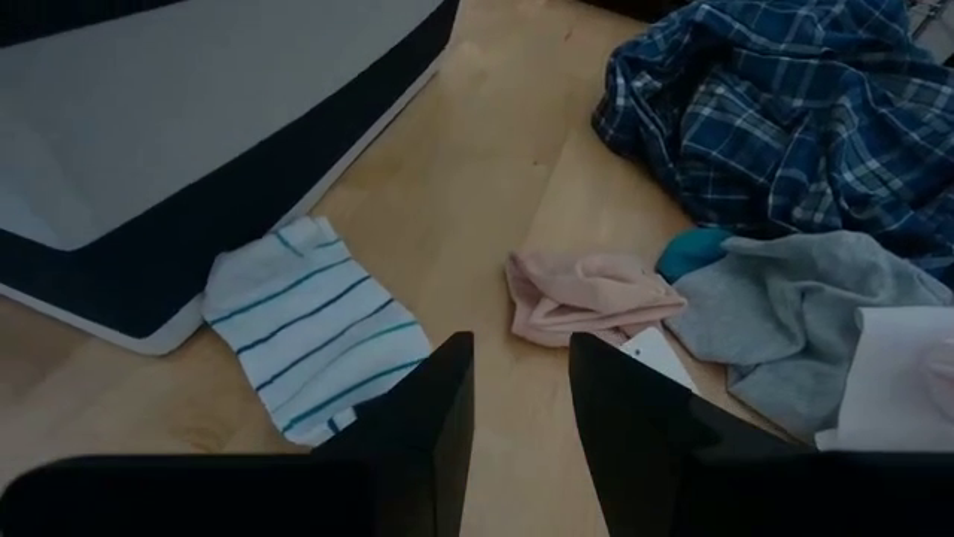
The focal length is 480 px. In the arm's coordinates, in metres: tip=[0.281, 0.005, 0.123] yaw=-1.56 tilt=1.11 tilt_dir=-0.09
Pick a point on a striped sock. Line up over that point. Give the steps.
Striped sock: pixel (304, 328)
Going straight down, the gripper lands at: (445, 519)
Offset right in the picture ≈ -0.076 m
Offset up in the picture ≈ 0.083 m
Picture right, in the arm's axes = (cos(yaw), sin(yaw)) = (cos(-1.56), sin(-1.56)) = (0.011, -1.000)
Picture up, in the arm's axes = (-sin(yaw), cos(yaw)) = (1.000, 0.011)
Move = offset right · picture right + offset up · picture up = -0.076 · (0.011, -1.000) + 0.083 · (1.000, 0.011) = (0.082, 0.077) m
Goal = tip + move = (0.281, 0.005) + (0.082, 0.077) = (0.363, 0.082) m
Length of the move = √(0.082² + 0.077²) = 0.112 m
Lined up to begin with (within 0.02 m)? 0.112 ≥ 0.02, so no
